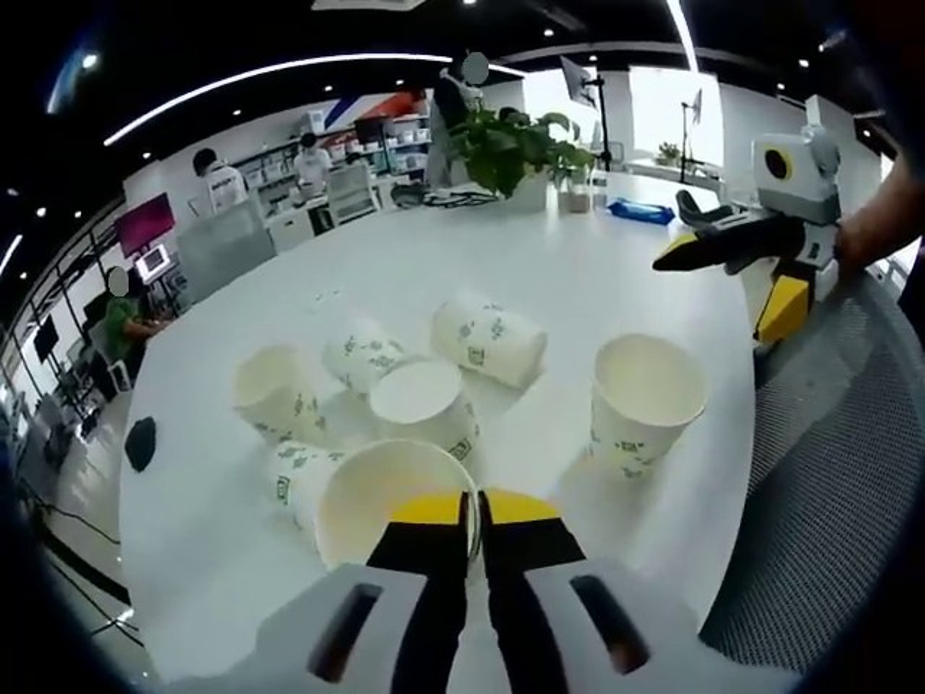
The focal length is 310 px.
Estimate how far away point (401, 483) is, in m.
0.124
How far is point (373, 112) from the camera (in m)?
4.418
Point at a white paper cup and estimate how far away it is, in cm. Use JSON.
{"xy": [362, 353], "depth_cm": 23.1}
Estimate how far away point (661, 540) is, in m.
0.136
